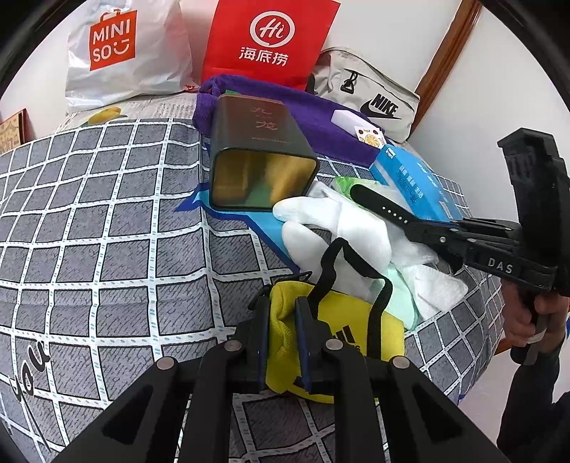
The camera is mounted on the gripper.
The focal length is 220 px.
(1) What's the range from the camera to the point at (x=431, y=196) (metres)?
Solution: Seen from the camera, the point at (x=431, y=196) lies at a depth of 0.215 m.
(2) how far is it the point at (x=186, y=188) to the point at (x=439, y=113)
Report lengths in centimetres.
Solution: The segment joining the point at (x=186, y=188) and the point at (x=439, y=113) has a length of 86.6 cm.
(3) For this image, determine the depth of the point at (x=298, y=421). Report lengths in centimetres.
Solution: In camera coordinates, the point at (x=298, y=421) has a depth of 10.0 cm.
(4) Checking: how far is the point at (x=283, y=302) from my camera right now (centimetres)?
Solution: In this image, the depth of the point at (x=283, y=302) is roughly 11.5 cm.
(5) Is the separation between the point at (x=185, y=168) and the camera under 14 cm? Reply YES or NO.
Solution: NO.
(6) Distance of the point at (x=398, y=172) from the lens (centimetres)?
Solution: The point at (x=398, y=172) lies at roughly 25.4 cm from the camera.
